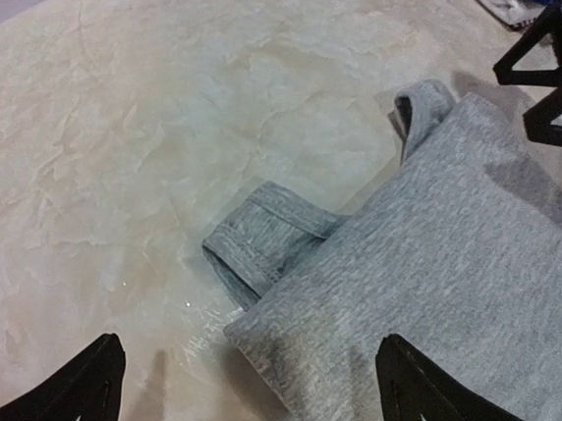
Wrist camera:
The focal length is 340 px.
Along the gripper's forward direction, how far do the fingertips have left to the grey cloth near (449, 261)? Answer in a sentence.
The axial distance from the jaws to the grey cloth near (449, 261) is 62 millimeters.

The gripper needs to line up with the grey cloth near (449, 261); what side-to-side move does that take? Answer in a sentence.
Lining my fingers up with the grey cloth near (449, 261) takes a sideways move of 107 millimeters right.

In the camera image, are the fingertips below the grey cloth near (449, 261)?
Yes.

